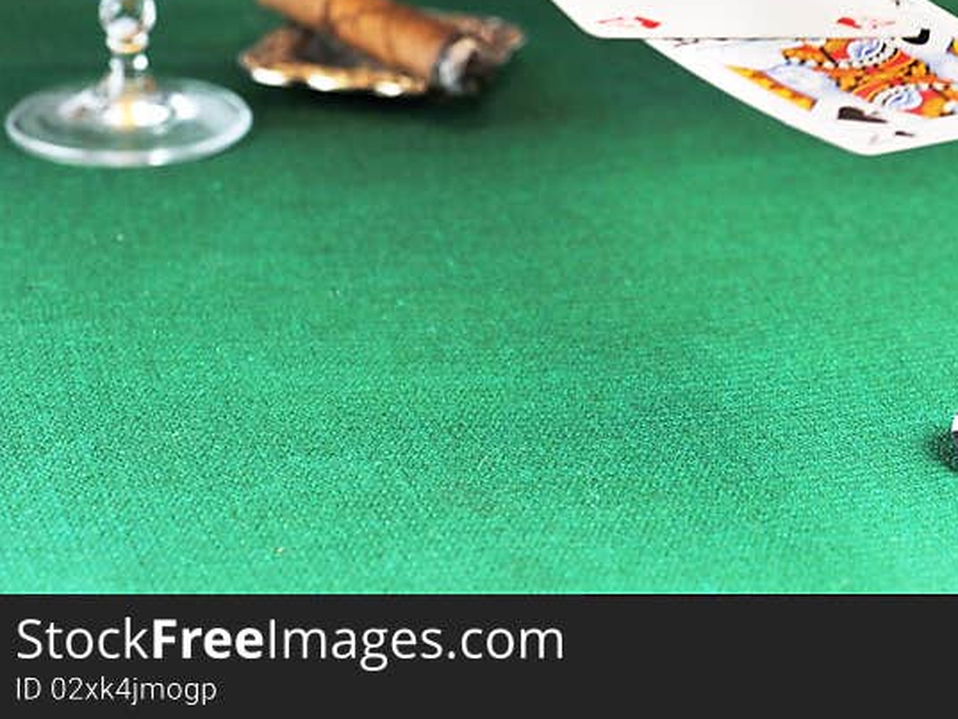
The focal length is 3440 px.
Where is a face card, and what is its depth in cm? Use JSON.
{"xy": [891, 81], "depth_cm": 71.4}
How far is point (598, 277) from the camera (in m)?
0.766
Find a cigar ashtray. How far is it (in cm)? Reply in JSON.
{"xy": [368, 74], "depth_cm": 86.1}
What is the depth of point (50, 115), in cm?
84.0
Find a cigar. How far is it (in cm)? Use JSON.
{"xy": [371, 24], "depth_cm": 86.9}
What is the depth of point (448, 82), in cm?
85.5
